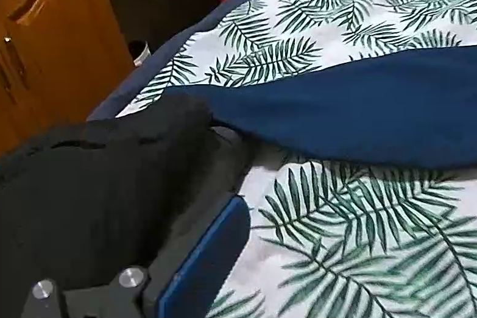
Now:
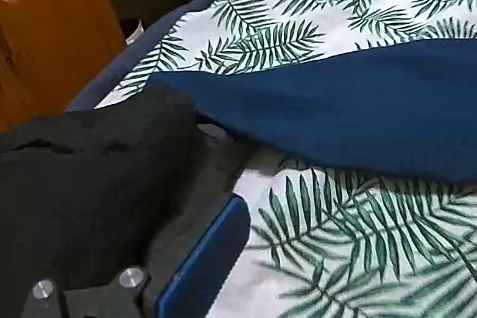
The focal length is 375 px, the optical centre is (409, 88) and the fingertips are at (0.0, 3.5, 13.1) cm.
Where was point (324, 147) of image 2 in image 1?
[322, 143]
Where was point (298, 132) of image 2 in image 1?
[299, 131]
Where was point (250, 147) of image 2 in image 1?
[255, 146]
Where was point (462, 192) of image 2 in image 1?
[441, 177]
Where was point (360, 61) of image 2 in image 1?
[354, 70]
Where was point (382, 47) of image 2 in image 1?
[373, 58]
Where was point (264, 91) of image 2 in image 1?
[268, 99]
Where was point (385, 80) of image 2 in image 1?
[376, 86]
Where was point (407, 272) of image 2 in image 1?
[393, 246]
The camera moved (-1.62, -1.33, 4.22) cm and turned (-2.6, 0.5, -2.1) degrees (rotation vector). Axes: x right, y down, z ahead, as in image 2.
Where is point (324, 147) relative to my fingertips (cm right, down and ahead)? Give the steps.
Match in image 1: (322, 143)
Lens distortion: small
Without the rotation = (322, 143) rotated by (2.6, -0.5, 2.1) degrees = (317, 123)
Disparity in y = 123 - 147 = -24 px
Pixels from centre = 123 - 88 = 35 px
Depth = (focal length * move down - pixels from centre * move ahead) / disparity = (375 * (-1.33) - 35 * 4.22) / (-24) = (-498.75 - 147.7) / (-24) = -646.45 / (-24) = 26.9 cm
Right of the camera ≈ -6.3 cm
Down from the camera ≈ 4.3 cm
Offset = (right, down, depth) - fingertips = (-6.3, 4.3, 26.9) - (0.0, 3.5, 13.1) = (-6.3, 0.8, 13.8) cm
Is that point where the fingertips would close? no
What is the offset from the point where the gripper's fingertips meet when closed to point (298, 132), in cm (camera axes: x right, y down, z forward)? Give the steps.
Match in image 1: (299, 131)
Lens distortion: small
Without the rotation = (299, 131) rotated by (2.6, -0.5, 2.1) degrees = (295, 110)
Disparity in y = 110 - 132 = -22 px
Pixels from centre = 110 - 88 = 22 px
Depth = (focal length * move down - pixels from centre * move ahead) / disparity = (375 * (-1.33) - 22 * 4.22) / (-22) = (-498.75 - 92.84) / (-22) = -591.59 / (-22) = 26.9 cm
Right of the camera ≈ -8.2 cm
Down from the camera ≈ 3.3 cm
Offset = (right, down, depth) - fingertips = (-8.2, 3.3, 26.9) - (0.0, 3.5, 13.1) = (-8.2, -0.2, 13.8) cm
Is that point where the fingertips would close? no
